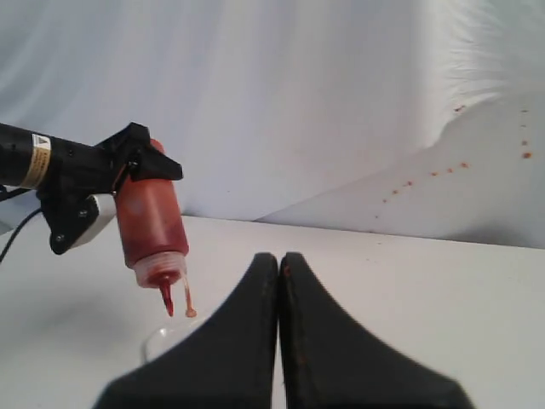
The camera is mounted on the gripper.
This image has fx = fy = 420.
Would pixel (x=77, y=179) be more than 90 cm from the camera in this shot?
No
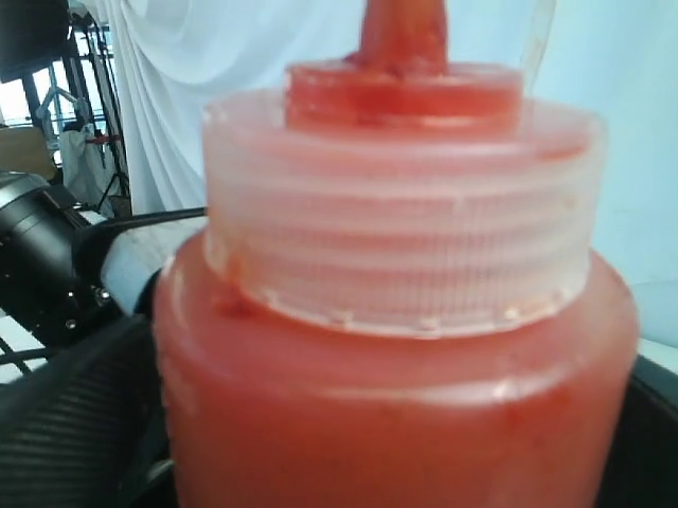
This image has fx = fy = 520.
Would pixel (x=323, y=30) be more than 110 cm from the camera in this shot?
No
